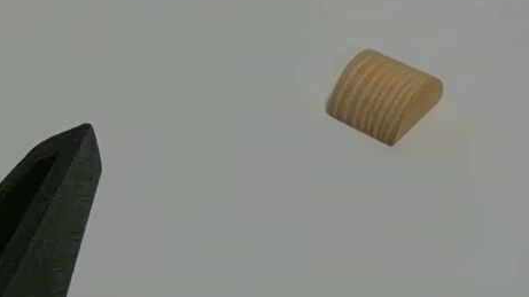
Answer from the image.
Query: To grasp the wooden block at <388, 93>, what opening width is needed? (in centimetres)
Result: About 3.4 centimetres.
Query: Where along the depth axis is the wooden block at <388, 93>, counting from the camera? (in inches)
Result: It's roughly 10.7 inches from the lens.
